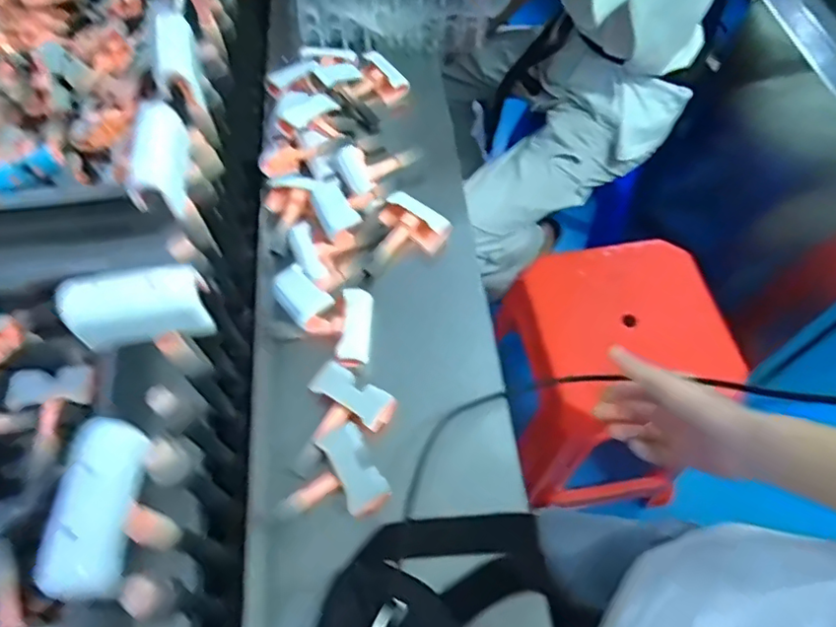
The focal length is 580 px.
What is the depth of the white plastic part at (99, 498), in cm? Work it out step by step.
Edges: (115, 418), (68, 601)
Actual size ~ 9.4 cm
Size in pixels = sqrt((115 - 68)**2 + (601 - 418)**2) = 189 px
Distance = focal length * actual size / size in pixels = 580 * 9.4 / 189 = 28.8 cm
